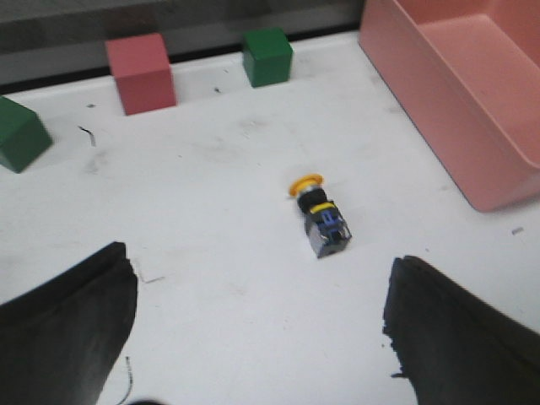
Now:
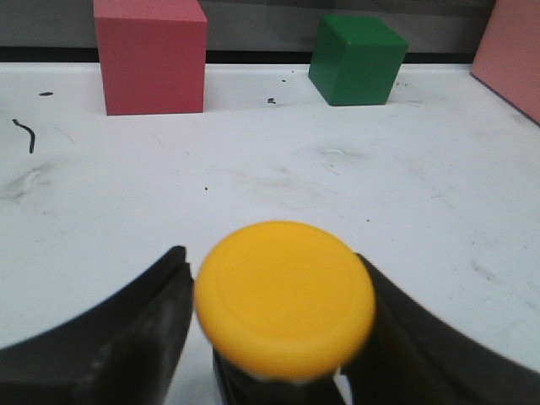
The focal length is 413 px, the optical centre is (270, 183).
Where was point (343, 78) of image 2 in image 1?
[256, 74]
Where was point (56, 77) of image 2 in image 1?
[93, 92]
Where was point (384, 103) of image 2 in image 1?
[288, 80]
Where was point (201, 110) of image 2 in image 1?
[175, 104]
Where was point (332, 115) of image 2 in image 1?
[253, 96]
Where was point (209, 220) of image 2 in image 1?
[182, 173]
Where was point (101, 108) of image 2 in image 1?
[122, 112]
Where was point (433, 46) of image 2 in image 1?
[331, 24]
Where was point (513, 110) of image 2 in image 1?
[375, 73]
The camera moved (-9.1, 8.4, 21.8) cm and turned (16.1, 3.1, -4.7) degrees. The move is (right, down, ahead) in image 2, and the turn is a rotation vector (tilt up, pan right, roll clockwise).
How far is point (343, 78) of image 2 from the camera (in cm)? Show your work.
Same point in image 1: (256, 74)
Lens distortion: small
Corrected for the turn = (256, 74) rotated by (-16.1, -3.1, 4.7) degrees = (238, 191)
Shift in y = 191 − 78 = 113 px
Pixels from centre = 191 − 183 = 8 px
Depth = (focal length × move down − pixels from centre × move ahead) ÷ shift = (413 × 8.4 − 8 × 21.8) ÷ 113 = (3469.2 − 174.4) ÷ 113 = 3294.8 ÷ 113 = 29.2 cm
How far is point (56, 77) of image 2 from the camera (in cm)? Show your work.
Same point in image 1: (93, 92)
Lens distortion: small
Corrected for the turn = (93, 92) rotated by (-16.1, -3.1, 4.7) degrees = (74, 194)
Shift in y = 194 − 77 = 117 px
Pixels from centre = 194 − 183 = 11 px
Depth = (focal length × move down − pixels from centre × move ahead) ÷ shift = (413 × 8.4 − 11 × 21.8) ÷ 117 = (3469.2 − 239.8) ÷ 117 = 3229.4 ÷ 117 = 27.6 cm
